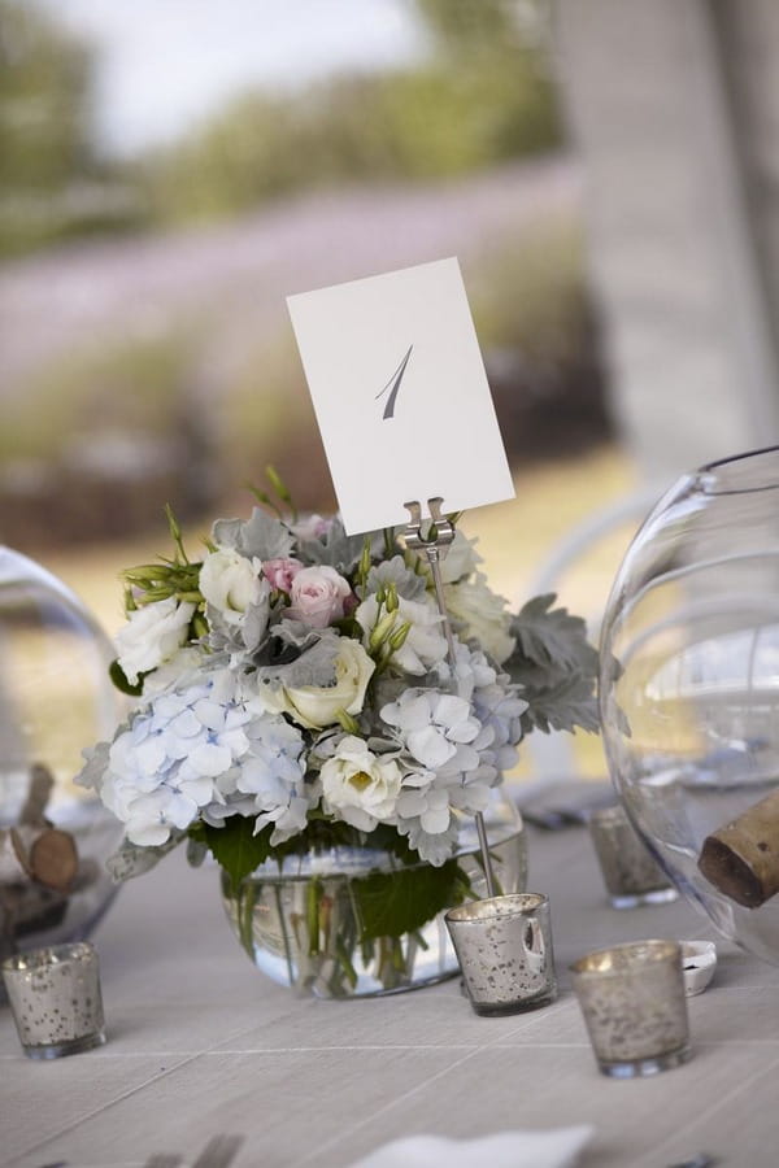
> width of the white table number card? No need to be exact.
0.1 meters
> Quick one: is the flower arrangement under 0.58 meters wide?
yes
> Give me the depth of the flower arrangement. No need to be exact.
1.2 meters
